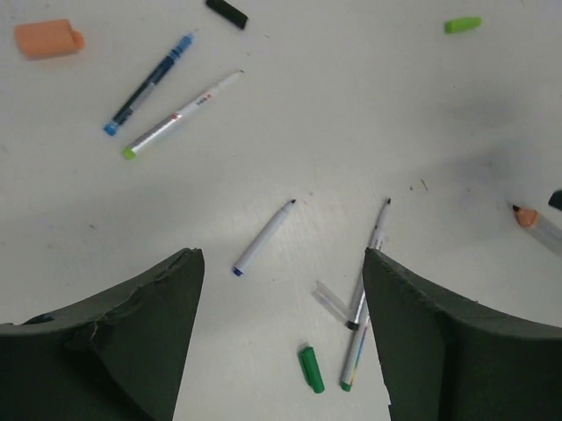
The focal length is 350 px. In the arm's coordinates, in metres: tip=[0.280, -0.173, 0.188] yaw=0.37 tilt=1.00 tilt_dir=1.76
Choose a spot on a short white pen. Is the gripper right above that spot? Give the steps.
Short white pen: pixel (263, 238)
Where the gripper would land: (234, 251)
Offset right in the picture ≈ 0.026 m
Offset up in the picture ≈ 0.011 m
Picture right, in the arm's axes = (cos(yaw), sin(yaw)) = (cos(0.37), sin(0.37)) = (0.932, 0.362)
Picture up, in the arm's axes = (-sin(yaw), cos(yaw)) = (-0.362, 0.932)
Move = offset right × picture right + offset up × picture up = 0.026 × (0.932, 0.362) + 0.011 × (-0.362, 0.932) = (0.020, 0.020) m
New position = tip + move = (0.280, -0.173) + (0.020, 0.020) = (0.300, -0.153) m
Distance to move = √(0.020² + 0.020²) = 0.028 m
Lined up (within 0.02 m)? 0.028 ≥ 0.02, so no
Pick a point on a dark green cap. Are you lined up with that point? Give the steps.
Dark green cap: pixel (311, 368)
Where the gripper would land: (234, 251)
Offset right in the picture ≈ 0.071 m
Offset up in the picture ≈ -0.108 m
Picture right, in the arm's axes = (cos(yaw), sin(yaw)) = (cos(0.37), sin(0.37)) = (0.932, 0.362)
Picture up, in the arm's axes = (-sin(yaw), cos(yaw)) = (-0.362, 0.932)
Move = offset right × picture right + offset up × picture up = 0.071 × (0.932, 0.362) + (-0.108) × (-0.362, 0.932) = (0.105, -0.075) m
New position = tip + move = (0.280, -0.173) + (0.105, -0.075) = (0.385, -0.248) m
Distance to move = √(0.105² + (-0.075)²) = 0.129 m
Lined up (within 0.02 m)? 0.129 ≥ 0.02, so no
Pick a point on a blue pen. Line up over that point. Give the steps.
Blue pen: pixel (149, 84)
Where the gripper would land: (234, 251)
Offset right in the picture ≈ -0.076 m
Offset up in the picture ≈ 0.141 m
Picture right, in the arm's axes = (cos(yaw), sin(yaw)) = (cos(0.37), sin(0.37)) = (0.932, 0.362)
Picture up, in the arm's axes = (-sin(yaw), cos(yaw)) = (-0.362, 0.932)
Move = offset right × picture right + offset up × picture up = -0.076 × (0.932, 0.362) + 0.141 × (-0.362, 0.932) = (-0.122, 0.104) m
New position = tip + move = (0.280, -0.173) + (-0.122, 0.104) = (0.158, -0.069) m
Distance to move = √((-0.122)² + 0.104²) = 0.160 m
Lined up to begin with (within 0.02 m)? 0.160 ≥ 0.02, so no
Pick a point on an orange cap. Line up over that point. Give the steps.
Orange cap: pixel (48, 39)
Where the gripper would land: (234, 251)
Offset right in the picture ≈ -0.152 m
Offset up in the picture ≈ 0.166 m
Picture right, in the arm's axes = (cos(yaw), sin(yaw)) = (cos(0.37), sin(0.37)) = (0.932, 0.362)
Picture up, in the arm's axes = (-sin(yaw), cos(yaw)) = (-0.362, 0.932)
Move = offset right × picture right + offset up × picture up = -0.152 × (0.932, 0.362) + 0.166 × (-0.362, 0.932) = (-0.202, 0.100) m
New position = tip + move = (0.280, -0.173) + (-0.202, 0.100) = (0.078, -0.073) m
Distance to move = √((-0.202)² + 0.100²) = 0.225 m
Lined up to begin with (within 0.02 m)? 0.225 ≥ 0.02, so no
